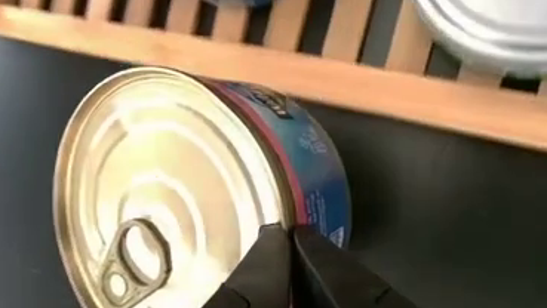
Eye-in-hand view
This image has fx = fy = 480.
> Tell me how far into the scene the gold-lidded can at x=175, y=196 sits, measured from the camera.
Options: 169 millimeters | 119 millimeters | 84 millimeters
119 millimeters
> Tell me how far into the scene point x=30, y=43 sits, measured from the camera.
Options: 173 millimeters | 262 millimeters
262 millimeters
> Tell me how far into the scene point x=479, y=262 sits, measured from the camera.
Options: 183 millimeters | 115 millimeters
183 millimeters
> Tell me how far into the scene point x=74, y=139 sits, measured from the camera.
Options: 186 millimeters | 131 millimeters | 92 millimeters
131 millimeters
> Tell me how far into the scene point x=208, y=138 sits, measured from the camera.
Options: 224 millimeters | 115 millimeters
115 millimeters
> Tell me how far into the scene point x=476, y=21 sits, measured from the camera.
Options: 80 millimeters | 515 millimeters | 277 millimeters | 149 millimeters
149 millimeters
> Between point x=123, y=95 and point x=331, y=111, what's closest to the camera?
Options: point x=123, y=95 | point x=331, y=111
point x=123, y=95
